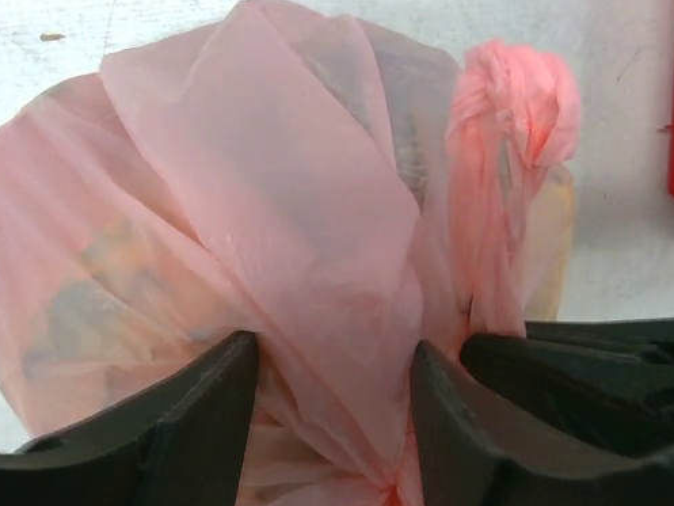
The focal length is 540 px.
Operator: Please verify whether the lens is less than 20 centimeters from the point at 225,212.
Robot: Yes
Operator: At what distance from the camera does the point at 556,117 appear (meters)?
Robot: 0.133 meters
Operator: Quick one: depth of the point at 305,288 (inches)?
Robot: 5.6 inches
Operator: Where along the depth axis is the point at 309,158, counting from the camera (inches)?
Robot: 6.0 inches
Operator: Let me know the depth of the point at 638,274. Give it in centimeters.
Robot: 33.8 centimeters
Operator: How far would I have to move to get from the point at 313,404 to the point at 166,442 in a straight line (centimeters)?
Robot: 7.2 centimeters
